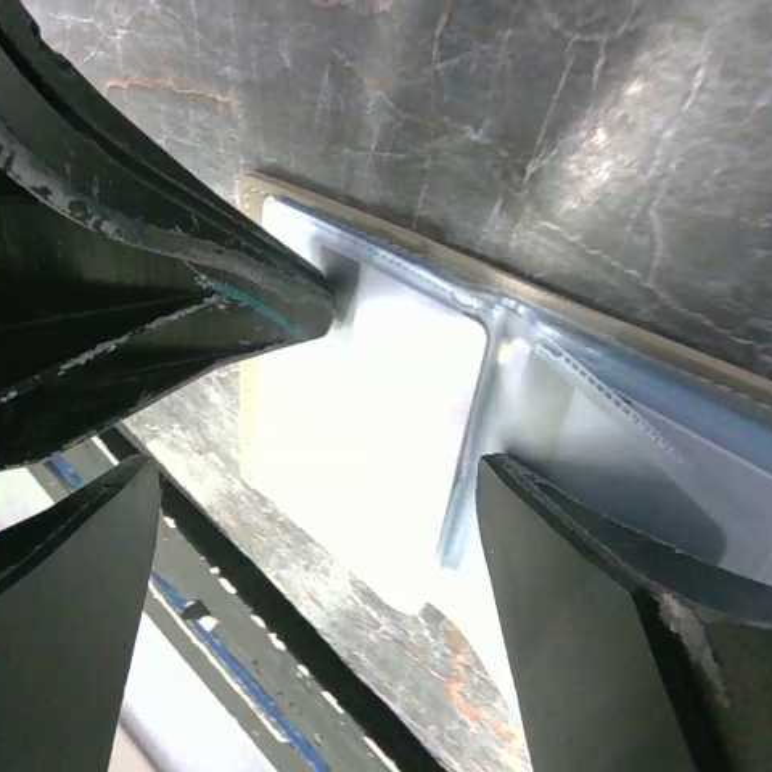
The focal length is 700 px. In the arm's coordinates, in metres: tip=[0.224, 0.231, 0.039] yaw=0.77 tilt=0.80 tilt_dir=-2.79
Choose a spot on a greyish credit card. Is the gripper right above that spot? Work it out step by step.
Greyish credit card: at (708, 473)
Where the gripper would land: (405, 409)
Error right in the picture: about 0.065 m
Error up in the picture: about 0.020 m, after correcting for the viewing angle (in raw pixels, the point is below the landing spot)
Picture right, in the arm's axes = (cos(yaw), sin(yaw)) = (cos(0.77), sin(0.77)) = (0.718, 0.696)
Picture up, in the arm's axes = (-sin(yaw), cos(yaw)) = (-0.696, 0.718)
Move = error right * picture right + error up * picture up = 0.065 * (0.718, 0.696) + 0.020 * (-0.696, 0.718) = (0.033, 0.060) m
Target = tip + move = (0.224, 0.231) + (0.033, 0.060) = (0.257, 0.291) m
Distance to move = sqrt(0.033^2 + 0.060^2) = 0.068 m
Lined up (within 0.02 m)? 0.068 >= 0.02, so no
